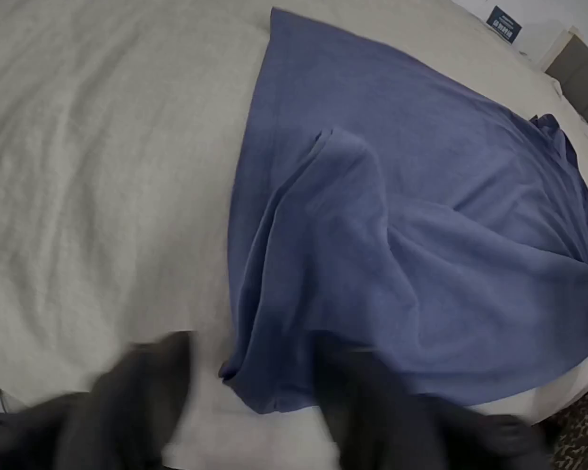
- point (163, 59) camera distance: 16.7 cm
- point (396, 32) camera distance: 28.4 cm
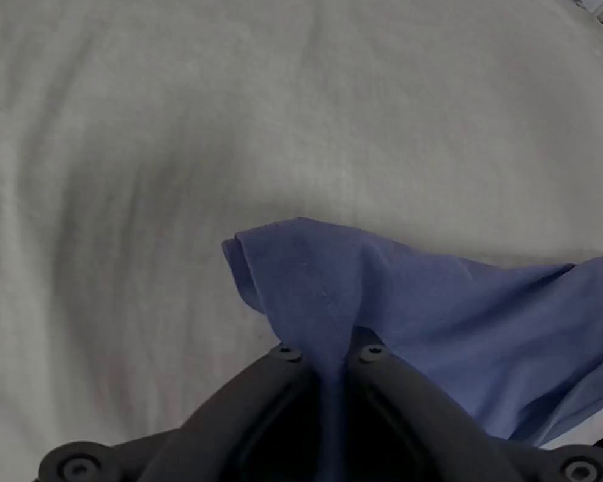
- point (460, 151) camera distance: 25.4 cm
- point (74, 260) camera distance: 15.1 cm
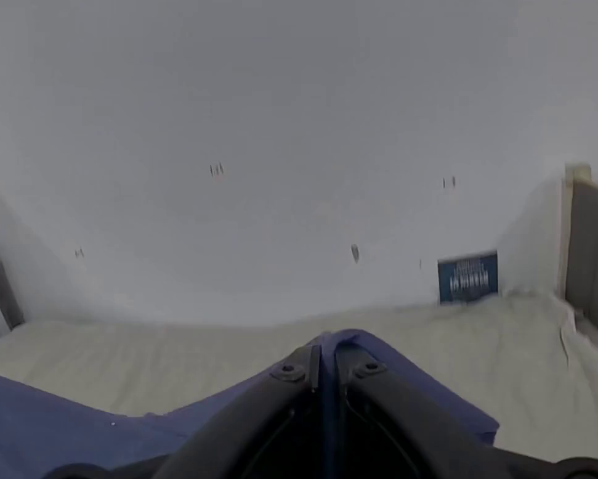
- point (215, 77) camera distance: 83.7 cm
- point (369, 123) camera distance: 81.8 cm
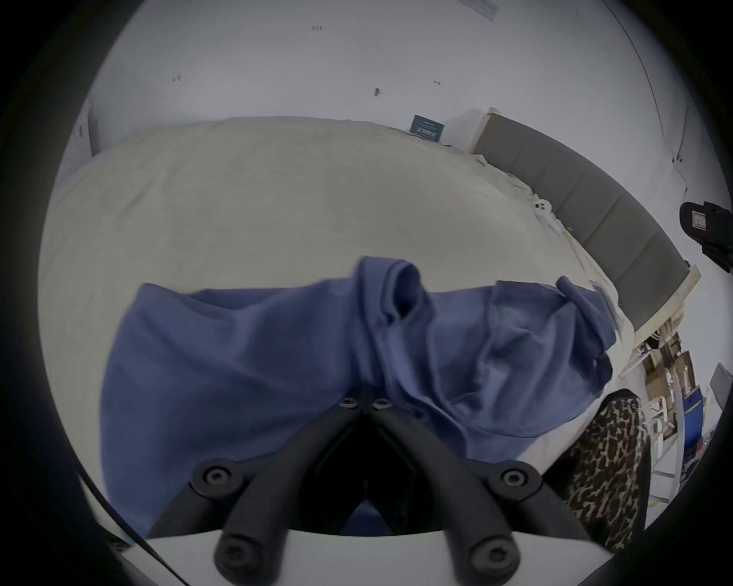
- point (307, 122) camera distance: 55.7 cm
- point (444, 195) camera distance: 34.9 cm
